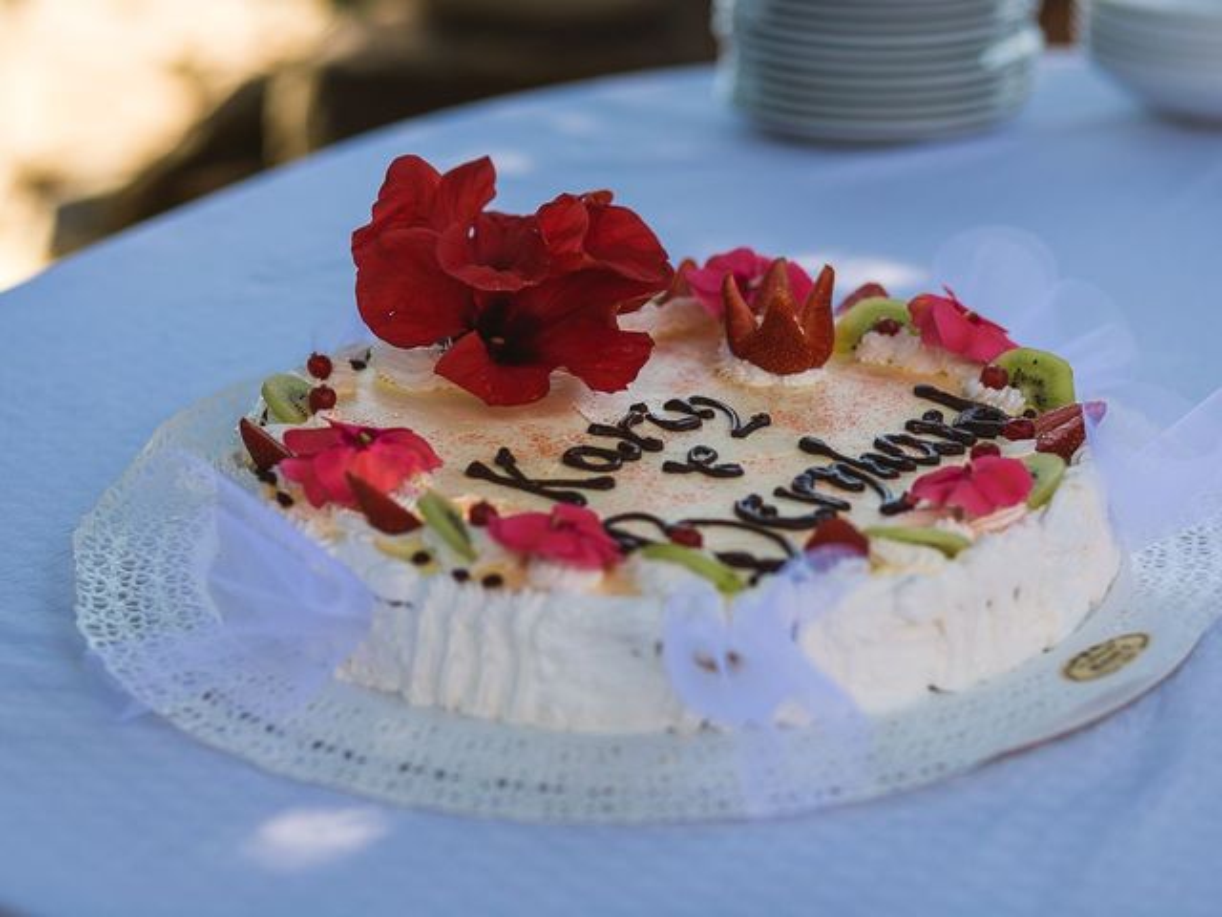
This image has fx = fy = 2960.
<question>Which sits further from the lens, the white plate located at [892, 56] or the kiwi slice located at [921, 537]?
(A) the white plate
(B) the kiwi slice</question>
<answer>A</answer>
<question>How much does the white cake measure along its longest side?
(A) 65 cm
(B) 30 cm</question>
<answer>B</answer>
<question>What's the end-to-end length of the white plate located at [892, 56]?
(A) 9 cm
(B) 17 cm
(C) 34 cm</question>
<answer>B</answer>
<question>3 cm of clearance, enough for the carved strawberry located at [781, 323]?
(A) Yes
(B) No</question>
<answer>B</answer>
